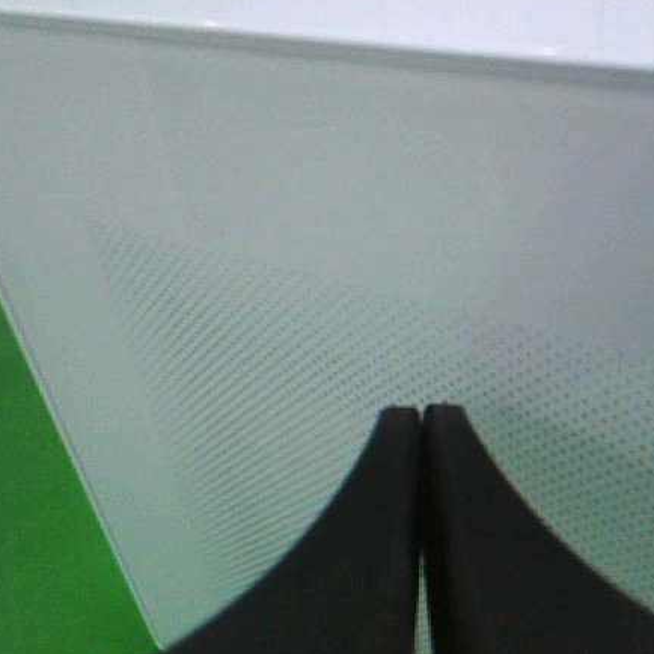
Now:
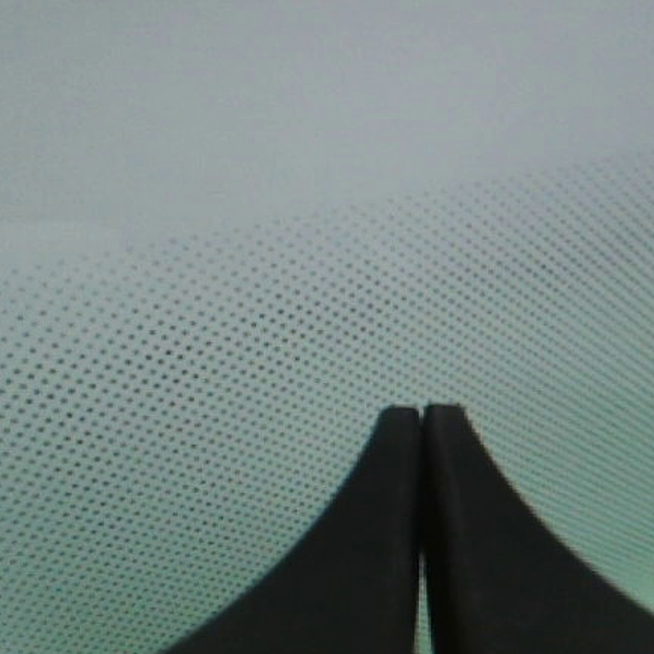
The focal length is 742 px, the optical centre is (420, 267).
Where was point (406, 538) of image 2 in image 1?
on the gripper
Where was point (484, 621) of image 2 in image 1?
on the gripper
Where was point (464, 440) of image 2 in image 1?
on the gripper
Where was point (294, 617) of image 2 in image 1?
on the gripper
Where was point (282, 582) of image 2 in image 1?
on the gripper
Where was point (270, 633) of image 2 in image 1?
on the gripper
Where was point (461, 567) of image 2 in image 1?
on the gripper
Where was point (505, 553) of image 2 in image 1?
on the gripper
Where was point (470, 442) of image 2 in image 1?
on the gripper
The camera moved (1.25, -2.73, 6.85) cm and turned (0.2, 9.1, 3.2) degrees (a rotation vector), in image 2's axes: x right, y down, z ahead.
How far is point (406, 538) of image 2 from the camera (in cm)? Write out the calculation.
Same point in image 1: it moves with the camera, so can't triangulate
Estimated depth ≈ 8.1 cm
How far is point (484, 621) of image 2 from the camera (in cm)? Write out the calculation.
Same point in image 1: it moves with the camera, so can't triangulate
Estimated depth ≈ 6.2 cm
